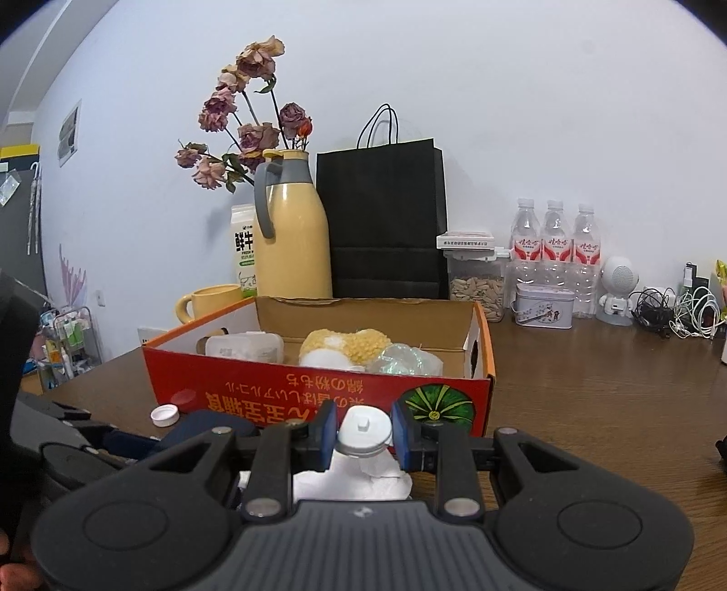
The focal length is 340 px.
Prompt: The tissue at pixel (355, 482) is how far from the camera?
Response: Somewhere near 17.3 cm.

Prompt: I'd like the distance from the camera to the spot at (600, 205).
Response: Maybe 52.9 cm.

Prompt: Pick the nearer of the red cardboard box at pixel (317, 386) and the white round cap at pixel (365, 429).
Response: Going with the white round cap.

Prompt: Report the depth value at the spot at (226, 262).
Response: Roughly 91.8 cm.

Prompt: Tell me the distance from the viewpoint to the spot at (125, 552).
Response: The spot at (125, 552) sits about 3.5 cm away.

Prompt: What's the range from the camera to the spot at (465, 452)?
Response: Estimated at 7.9 cm.

